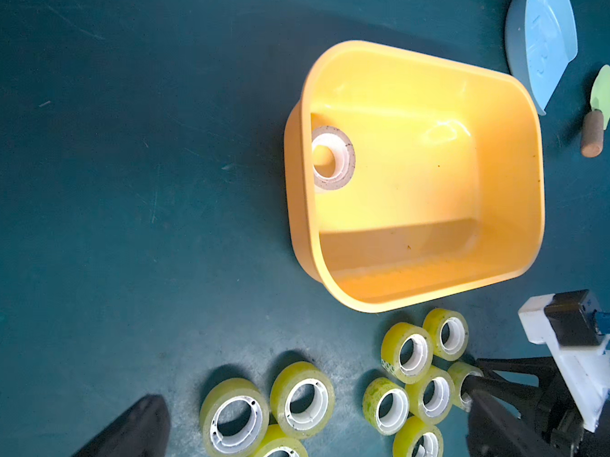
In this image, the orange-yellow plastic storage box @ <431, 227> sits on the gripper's right.
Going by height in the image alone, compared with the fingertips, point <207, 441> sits lower.
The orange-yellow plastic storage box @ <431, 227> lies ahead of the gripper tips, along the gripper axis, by 8 inches.
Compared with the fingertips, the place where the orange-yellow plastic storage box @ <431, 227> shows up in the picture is higher.
